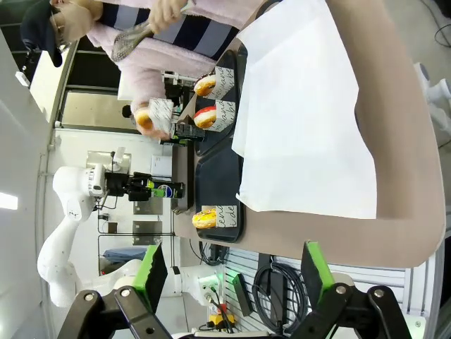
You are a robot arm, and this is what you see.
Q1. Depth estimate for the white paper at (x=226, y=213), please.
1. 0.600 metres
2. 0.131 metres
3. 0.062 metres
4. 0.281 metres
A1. 1. 0.600 metres

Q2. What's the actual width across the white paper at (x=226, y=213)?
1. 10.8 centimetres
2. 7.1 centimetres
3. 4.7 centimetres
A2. 3. 4.7 centimetres

